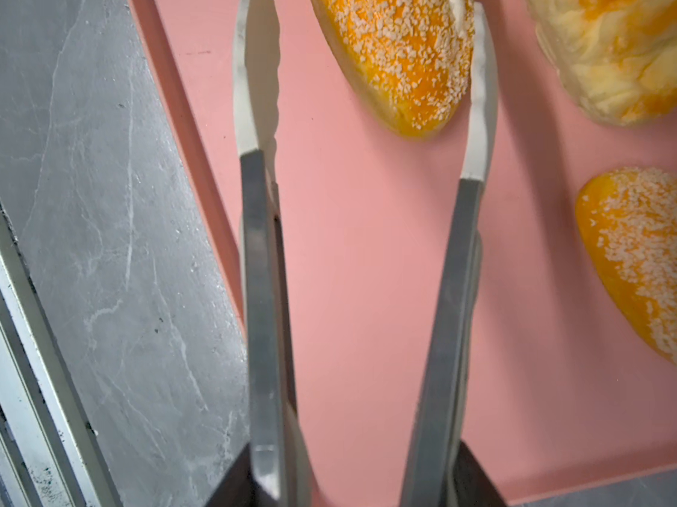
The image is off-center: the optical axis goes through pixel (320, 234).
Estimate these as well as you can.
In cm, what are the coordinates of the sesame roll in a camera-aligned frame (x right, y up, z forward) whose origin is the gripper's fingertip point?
(1.4, 13.1, 6.7)
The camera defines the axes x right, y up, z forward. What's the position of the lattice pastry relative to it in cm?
(10.4, 8.6, 16.2)
